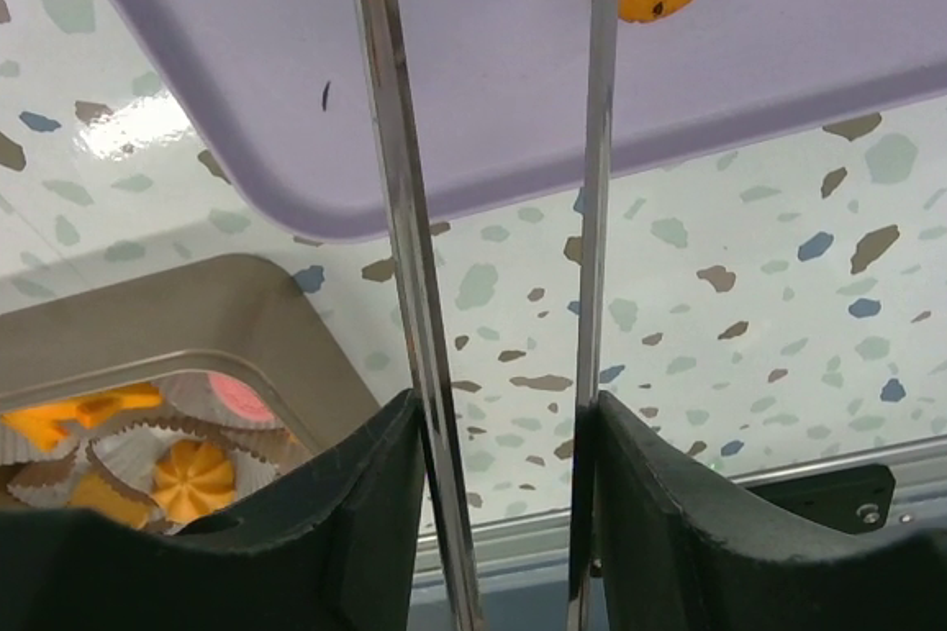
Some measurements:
> Hand placement for shoving the pink cookie at column 240, row 407 toward the gripper: left or right side of it, from the camera's view?
Left
> Which thirds line could the purple tray at column 818, row 23 reach without crossing the centre of the frame: left or right?
Right
> Facing the same way as the lens, would the purple tray at column 818, row 23 be off to your right or left?
Right
